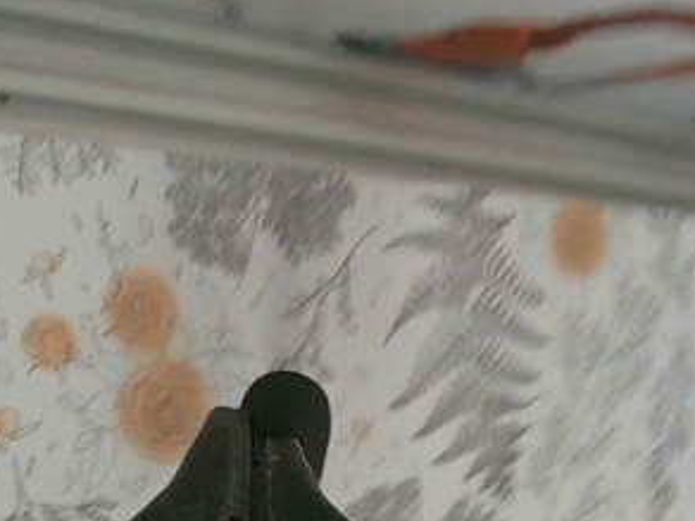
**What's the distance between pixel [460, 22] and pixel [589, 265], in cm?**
14.9

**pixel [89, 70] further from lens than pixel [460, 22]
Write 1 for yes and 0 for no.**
0

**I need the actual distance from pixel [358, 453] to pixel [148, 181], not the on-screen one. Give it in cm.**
15.3

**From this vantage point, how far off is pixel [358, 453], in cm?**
41.5

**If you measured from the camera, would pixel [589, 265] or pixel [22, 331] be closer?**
pixel [22, 331]

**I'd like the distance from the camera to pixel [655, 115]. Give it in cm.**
57.3

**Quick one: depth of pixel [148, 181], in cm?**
36.3

